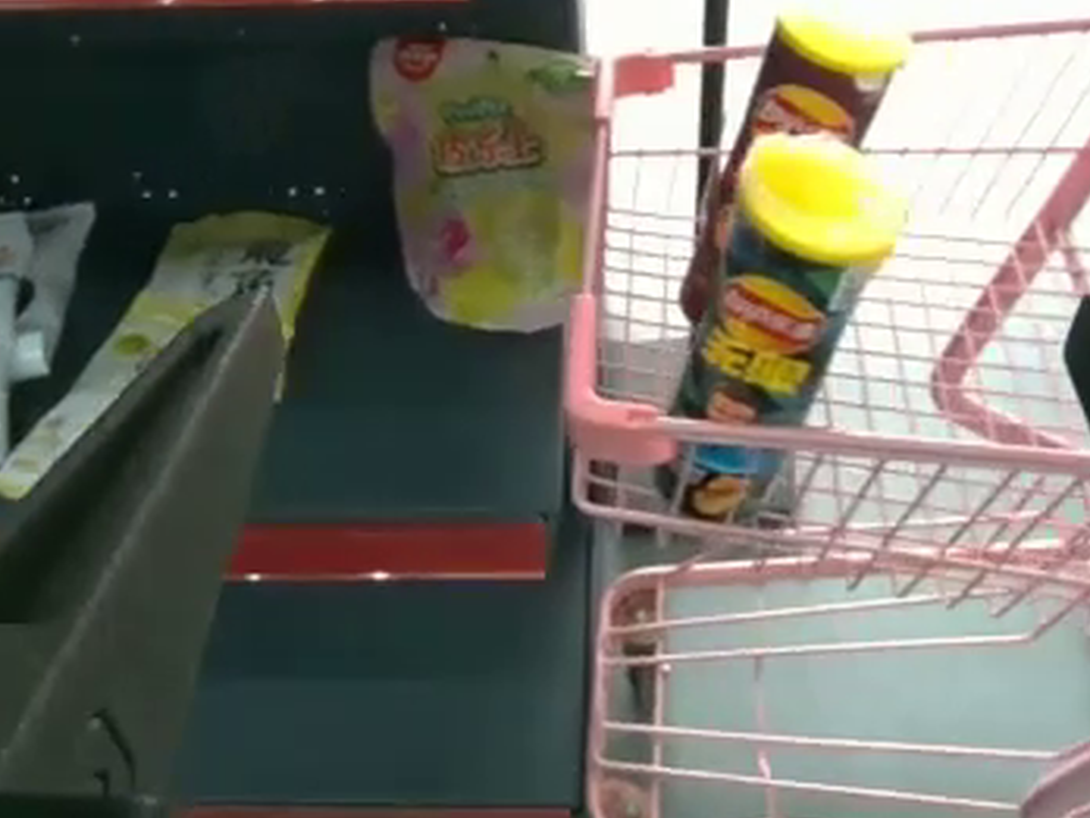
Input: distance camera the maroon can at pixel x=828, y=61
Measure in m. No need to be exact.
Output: ~0.50 m
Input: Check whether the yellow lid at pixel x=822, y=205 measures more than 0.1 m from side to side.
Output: no
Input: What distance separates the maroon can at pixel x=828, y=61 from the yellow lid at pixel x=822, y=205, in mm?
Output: ~129 mm
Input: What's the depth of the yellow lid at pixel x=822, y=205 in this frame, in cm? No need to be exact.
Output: ~40 cm
